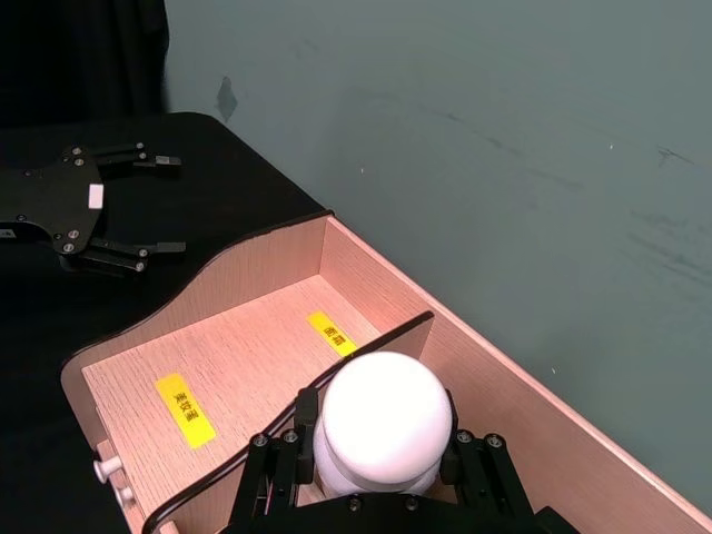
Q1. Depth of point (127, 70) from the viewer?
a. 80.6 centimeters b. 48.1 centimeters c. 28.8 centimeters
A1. a

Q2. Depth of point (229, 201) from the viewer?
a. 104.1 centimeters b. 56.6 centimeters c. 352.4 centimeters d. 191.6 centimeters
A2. b

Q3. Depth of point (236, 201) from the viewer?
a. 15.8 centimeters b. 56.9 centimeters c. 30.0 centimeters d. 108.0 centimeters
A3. b

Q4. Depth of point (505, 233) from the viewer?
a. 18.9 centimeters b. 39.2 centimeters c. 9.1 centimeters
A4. b

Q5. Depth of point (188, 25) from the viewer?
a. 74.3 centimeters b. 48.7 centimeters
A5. a

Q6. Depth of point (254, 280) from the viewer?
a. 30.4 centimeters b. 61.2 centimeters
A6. a

